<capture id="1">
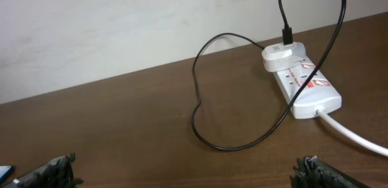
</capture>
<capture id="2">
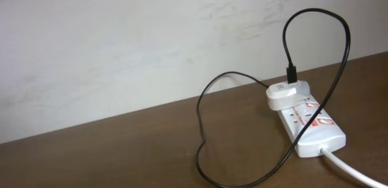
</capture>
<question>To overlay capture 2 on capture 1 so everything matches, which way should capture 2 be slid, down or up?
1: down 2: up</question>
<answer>2</answer>
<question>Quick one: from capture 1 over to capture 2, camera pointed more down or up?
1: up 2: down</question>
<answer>1</answer>
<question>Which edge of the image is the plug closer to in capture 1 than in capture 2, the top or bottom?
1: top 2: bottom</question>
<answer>1</answer>
